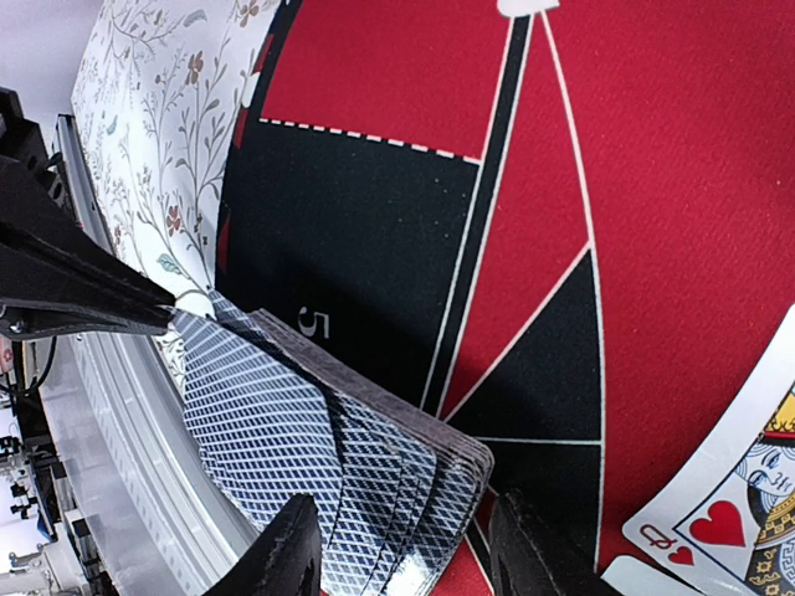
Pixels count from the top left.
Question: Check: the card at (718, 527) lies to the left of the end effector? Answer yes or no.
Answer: no

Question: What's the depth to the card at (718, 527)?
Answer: about 6.1cm

